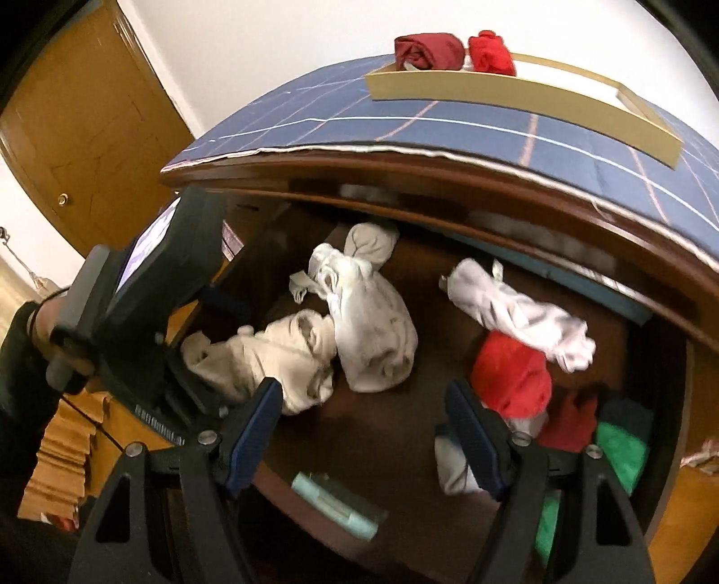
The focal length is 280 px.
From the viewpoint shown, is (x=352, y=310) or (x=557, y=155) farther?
(x=352, y=310)

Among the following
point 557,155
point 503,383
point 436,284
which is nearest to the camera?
point 557,155

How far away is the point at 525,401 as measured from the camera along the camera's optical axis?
0.539 ft

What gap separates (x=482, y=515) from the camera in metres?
0.158

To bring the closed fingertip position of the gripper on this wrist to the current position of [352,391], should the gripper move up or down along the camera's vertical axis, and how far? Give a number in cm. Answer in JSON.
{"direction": "down", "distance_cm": 3.8}

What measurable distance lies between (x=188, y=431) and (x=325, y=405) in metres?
0.132

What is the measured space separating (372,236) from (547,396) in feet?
0.745

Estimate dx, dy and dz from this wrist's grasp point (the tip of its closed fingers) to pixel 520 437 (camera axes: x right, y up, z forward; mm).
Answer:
(50, -5, -56)

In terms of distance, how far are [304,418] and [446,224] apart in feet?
0.670

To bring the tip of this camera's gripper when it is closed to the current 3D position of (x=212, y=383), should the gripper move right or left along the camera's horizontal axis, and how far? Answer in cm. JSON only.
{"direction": "left", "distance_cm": 10.6}

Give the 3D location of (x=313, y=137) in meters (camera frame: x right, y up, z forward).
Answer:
(-0.043, 0.154, 0.216)

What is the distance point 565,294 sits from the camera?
0.745 ft

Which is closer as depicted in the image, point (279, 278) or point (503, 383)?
point (503, 383)

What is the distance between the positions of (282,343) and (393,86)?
266mm

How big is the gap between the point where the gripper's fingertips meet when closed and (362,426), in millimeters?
116

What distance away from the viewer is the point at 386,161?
0.164 metres

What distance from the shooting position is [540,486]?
51 mm

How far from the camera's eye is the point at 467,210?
16.0cm

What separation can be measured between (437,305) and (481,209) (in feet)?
0.396

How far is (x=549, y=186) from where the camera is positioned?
0.114 metres

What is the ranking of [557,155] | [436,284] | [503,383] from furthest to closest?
[436,284]
[503,383]
[557,155]

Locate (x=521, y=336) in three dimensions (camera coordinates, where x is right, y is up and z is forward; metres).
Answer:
(0.117, -0.021, 0.182)

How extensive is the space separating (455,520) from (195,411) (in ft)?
0.670

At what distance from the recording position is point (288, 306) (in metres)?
0.303

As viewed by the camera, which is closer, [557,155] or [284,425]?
[557,155]

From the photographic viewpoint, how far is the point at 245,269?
273 mm

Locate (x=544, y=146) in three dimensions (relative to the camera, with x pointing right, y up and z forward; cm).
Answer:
(11.9, 10.5, 13.0)
